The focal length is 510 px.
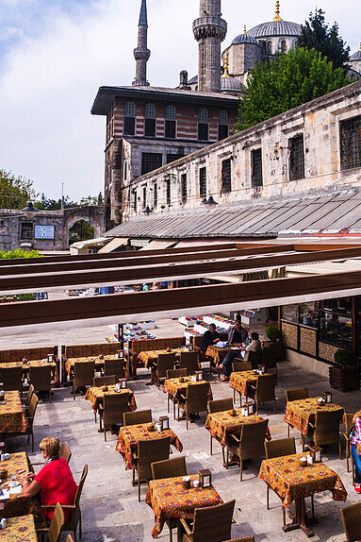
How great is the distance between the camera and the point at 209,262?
6738mm

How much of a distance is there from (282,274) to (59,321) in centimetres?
425

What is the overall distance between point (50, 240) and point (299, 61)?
31.5 meters

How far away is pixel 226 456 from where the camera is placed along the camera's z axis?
8.81m

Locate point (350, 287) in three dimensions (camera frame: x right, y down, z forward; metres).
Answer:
(1.69, 0.15, 5.06)

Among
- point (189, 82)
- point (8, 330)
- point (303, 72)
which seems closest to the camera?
point (8, 330)

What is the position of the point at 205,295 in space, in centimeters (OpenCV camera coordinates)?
(23, 19, 457)

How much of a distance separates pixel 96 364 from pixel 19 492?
6244mm

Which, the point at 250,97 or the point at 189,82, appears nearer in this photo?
the point at 250,97

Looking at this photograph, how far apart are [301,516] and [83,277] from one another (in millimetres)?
4042

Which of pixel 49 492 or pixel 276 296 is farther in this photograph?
pixel 49 492

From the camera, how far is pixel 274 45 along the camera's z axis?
5825 cm

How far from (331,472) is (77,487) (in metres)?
3.16

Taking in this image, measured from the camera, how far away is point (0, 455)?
24.4ft

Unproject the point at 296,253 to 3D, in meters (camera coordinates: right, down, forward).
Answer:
(1.53, -0.25, 6.71)

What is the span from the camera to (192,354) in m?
13.2

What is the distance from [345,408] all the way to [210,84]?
4185cm

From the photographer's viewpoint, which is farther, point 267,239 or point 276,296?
point 267,239

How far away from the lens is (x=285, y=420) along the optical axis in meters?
9.74

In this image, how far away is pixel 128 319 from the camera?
4.22 meters

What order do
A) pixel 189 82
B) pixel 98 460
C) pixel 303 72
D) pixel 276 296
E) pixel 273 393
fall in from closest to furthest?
1. pixel 276 296
2. pixel 98 460
3. pixel 273 393
4. pixel 303 72
5. pixel 189 82

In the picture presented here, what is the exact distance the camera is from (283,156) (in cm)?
1807

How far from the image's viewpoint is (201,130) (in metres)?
48.1
